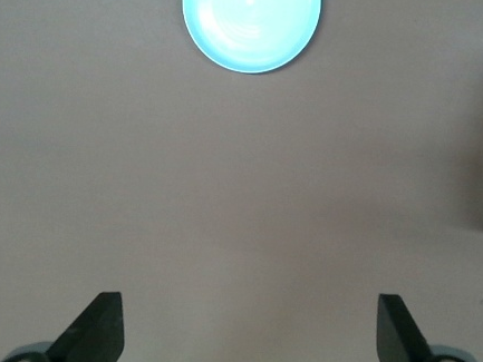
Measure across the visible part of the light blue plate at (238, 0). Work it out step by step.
Actual span: about 18.4 cm
Edges: (183, 0), (320, 0)
Span in pixels = 320 - 183 = 137 px
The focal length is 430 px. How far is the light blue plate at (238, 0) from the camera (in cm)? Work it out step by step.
Distance from the camera = focal length * actual span / span in pixels = 430 * 18.4 / 137 = 57.8 cm
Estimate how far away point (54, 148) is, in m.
0.645
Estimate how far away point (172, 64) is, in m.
0.611
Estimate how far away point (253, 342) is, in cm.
68.1
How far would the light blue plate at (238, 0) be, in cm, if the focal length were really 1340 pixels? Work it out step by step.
Distance from the camera = focal length * actual span / span in pixels = 1340 * 18.4 / 137 = 180.0 cm
